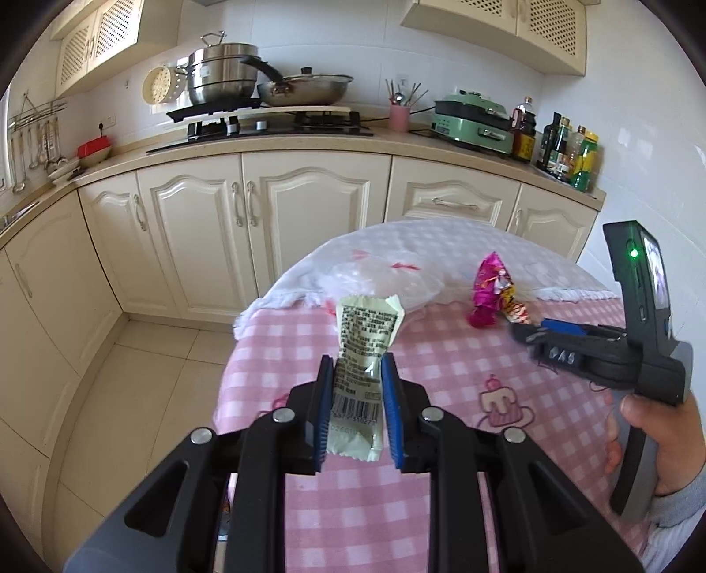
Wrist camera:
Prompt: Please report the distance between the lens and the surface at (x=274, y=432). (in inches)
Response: ~2.7 inches

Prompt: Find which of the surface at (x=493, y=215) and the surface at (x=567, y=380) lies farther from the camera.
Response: the surface at (x=493, y=215)

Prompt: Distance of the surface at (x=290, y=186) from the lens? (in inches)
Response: ~27.0 inches

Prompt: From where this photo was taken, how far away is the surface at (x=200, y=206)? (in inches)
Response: ~27.9 inches

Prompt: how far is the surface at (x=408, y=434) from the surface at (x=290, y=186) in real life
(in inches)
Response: ~28.7 inches

